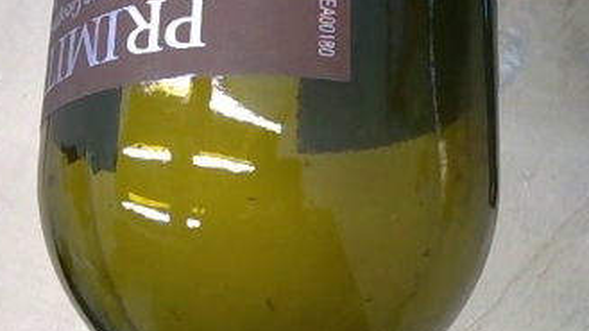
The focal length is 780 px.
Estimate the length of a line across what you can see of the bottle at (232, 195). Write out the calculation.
True span ≈ 6.6 cm
Opposite edges: (40, 195), (495, 195)
Span in pixels = 495 − 40 = 455 px
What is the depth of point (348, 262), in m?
0.099
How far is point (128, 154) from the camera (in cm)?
9.9
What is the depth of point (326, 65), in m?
0.096
